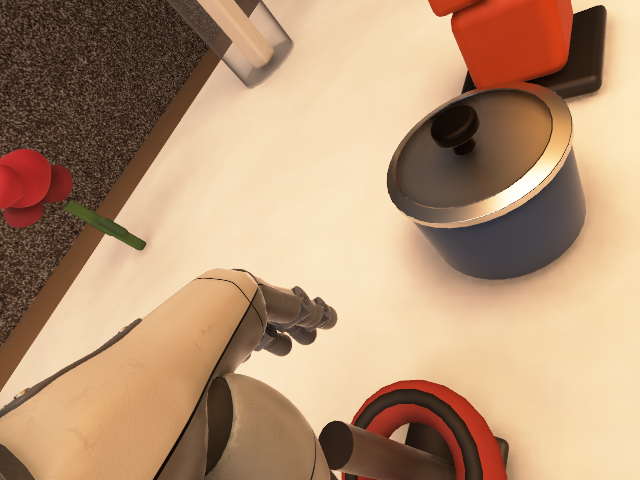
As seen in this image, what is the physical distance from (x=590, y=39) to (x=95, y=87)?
568.2cm

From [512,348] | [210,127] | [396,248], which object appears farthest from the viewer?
[210,127]

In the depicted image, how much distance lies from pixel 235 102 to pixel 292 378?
867mm

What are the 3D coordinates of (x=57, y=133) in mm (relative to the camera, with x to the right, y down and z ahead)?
(-3176, -1289, 4431)

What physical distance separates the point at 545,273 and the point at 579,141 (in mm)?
139

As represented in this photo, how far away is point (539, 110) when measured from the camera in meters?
0.26

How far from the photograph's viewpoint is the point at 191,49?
5.71 meters

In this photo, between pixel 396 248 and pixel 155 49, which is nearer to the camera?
pixel 396 248

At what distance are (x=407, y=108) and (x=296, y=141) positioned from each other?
23.2 centimetres

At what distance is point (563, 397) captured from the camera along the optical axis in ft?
0.81

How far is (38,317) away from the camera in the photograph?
12.347 ft

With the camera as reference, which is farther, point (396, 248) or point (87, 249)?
point (87, 249)

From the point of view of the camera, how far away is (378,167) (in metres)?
0.50

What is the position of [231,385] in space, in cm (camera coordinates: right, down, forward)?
(-2.3, 3.7, 9.4)

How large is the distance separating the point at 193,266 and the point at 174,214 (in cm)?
25.2

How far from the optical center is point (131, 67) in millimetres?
5062

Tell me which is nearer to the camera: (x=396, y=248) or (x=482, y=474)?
(x=482, y=474)

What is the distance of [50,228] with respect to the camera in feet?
14.33

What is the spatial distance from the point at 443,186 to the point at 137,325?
238 mm

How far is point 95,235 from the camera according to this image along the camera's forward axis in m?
4.10

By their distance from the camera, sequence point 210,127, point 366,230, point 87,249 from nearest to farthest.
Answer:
1. point 366,230
2. point 210,127
3. point 87,249

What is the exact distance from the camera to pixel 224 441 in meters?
0.09

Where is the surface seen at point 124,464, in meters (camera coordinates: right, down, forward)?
(-0.034, 0.039, 0.064)
